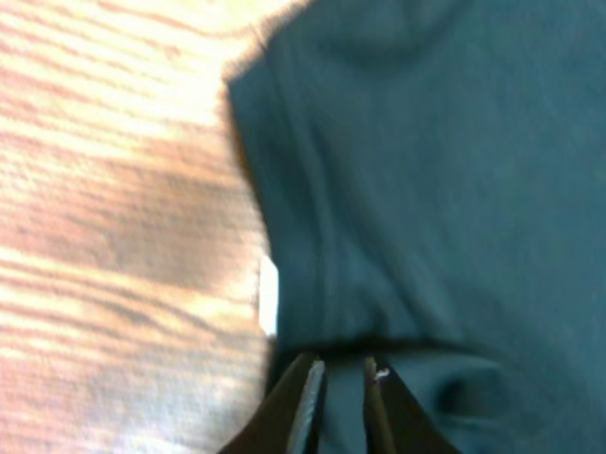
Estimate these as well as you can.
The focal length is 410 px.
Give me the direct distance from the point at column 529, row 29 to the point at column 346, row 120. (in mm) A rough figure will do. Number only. 97
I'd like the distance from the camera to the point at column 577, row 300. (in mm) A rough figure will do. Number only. 174
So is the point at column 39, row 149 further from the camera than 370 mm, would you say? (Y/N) N
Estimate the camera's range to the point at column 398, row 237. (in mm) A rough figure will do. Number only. 167
